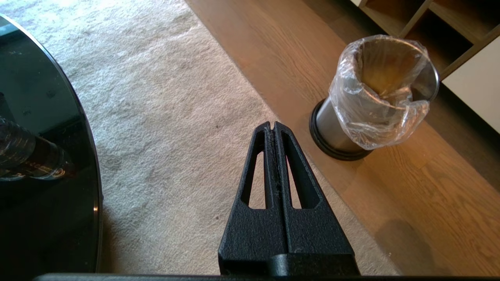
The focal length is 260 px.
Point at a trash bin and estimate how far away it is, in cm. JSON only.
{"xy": [372, 111], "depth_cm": 54.1}
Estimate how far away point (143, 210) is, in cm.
72.7
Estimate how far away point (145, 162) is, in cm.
78.0
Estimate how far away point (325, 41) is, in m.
1.00
